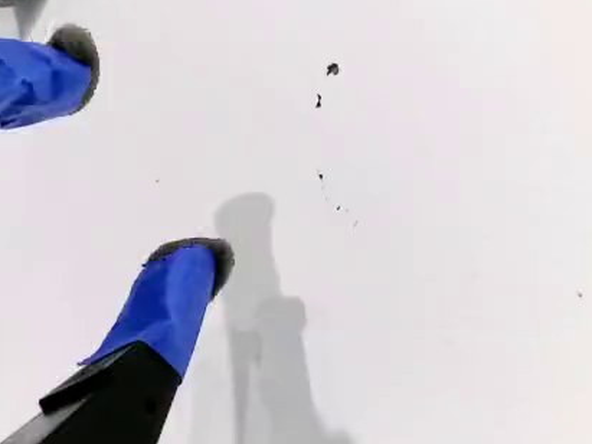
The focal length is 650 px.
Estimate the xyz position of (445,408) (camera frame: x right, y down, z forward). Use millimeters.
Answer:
(27, 33, 122)

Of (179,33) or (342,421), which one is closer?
(342,421)

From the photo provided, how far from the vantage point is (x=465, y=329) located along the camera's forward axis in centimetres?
12.2

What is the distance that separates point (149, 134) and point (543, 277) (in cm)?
11.6

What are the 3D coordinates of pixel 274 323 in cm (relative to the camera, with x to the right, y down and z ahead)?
(-0.5, 2.3, 14.7)

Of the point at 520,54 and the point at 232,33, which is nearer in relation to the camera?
the point at 520,54

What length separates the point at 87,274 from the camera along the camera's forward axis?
0.620 ft

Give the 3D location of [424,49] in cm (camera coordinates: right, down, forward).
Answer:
(2.7, -3.6, 13.7)

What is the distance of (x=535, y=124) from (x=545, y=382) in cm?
4.5

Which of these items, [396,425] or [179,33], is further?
[179,33]

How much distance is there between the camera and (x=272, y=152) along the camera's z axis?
6.17 inches

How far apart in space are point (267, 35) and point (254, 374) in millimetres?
84

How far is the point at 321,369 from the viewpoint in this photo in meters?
0.139

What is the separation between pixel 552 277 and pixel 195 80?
107mm

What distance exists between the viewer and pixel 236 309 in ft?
0.507

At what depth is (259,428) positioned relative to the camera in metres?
0.145

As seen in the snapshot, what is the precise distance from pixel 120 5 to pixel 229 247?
0.104 m

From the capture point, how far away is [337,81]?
0.488 ft

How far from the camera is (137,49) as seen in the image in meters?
0.199

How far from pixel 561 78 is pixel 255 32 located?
0.079 meters

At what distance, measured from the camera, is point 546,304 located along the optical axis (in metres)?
0.115
